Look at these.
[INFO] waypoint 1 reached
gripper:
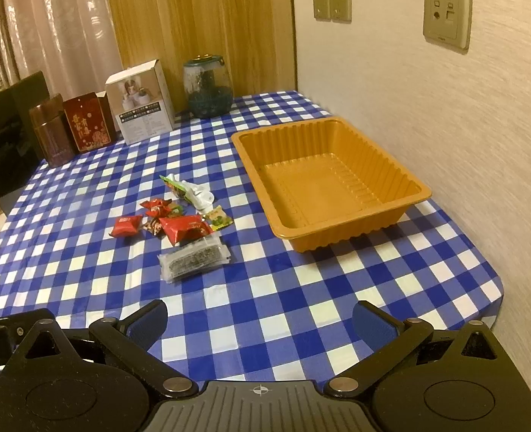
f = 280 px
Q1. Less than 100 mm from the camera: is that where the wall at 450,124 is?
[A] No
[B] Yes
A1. [A] No

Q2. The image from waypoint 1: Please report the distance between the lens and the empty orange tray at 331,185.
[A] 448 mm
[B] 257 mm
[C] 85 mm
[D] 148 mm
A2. [A] 448 mm

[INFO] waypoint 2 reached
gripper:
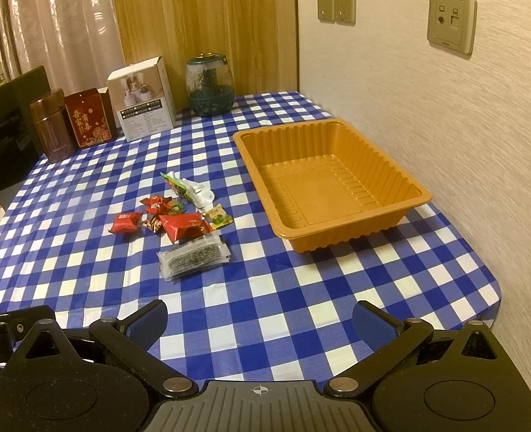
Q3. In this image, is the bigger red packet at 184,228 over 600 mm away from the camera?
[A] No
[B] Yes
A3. [A] No

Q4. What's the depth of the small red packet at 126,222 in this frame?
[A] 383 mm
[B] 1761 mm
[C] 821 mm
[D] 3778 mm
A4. [A] 383 mm

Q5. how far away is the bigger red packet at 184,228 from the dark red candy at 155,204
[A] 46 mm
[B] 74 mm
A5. [B] 74 mm

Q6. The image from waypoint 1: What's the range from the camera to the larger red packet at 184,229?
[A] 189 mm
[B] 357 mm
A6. [B] 357 mm

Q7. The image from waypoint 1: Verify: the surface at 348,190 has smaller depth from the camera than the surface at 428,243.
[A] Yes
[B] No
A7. [B] No

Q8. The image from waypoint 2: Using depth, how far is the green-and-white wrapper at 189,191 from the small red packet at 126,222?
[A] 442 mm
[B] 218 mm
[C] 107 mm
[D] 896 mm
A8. [C] 107 mm

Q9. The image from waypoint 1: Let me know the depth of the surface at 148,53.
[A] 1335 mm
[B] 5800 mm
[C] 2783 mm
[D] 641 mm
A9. [D] 641 mm

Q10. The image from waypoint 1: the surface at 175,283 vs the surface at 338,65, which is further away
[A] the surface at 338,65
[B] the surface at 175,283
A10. [A] the surface at 338,65

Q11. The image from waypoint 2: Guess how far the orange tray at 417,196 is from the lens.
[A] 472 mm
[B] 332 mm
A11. [B] 332 mm

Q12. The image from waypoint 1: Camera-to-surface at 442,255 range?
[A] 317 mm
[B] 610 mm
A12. [A] 317 mm

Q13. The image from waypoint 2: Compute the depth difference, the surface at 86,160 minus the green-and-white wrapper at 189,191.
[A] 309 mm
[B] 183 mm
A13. [B] 183 mm

